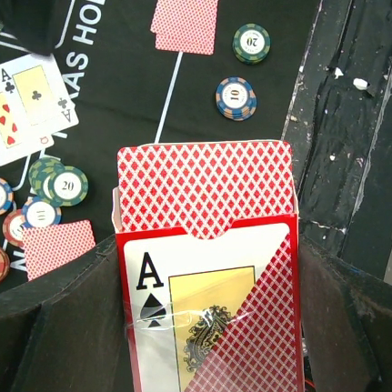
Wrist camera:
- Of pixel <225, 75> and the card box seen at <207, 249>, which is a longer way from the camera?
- Pixel <225, 75>
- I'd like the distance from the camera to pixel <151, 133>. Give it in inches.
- Approx. 15 in
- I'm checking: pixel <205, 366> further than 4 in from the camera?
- Yes
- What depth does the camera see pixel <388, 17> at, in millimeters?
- Approx. 397 mm
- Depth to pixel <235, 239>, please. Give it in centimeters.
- Approx. 13 cm
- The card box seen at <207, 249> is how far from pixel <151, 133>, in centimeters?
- Approx. 28 cm
